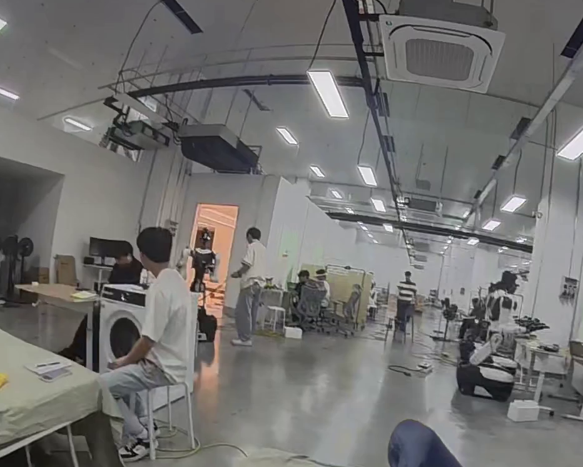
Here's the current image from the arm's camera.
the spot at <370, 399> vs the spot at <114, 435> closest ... The spot at <114, 435>.
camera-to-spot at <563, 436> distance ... 7.1 ft.
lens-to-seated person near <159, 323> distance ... 5.6 ft.
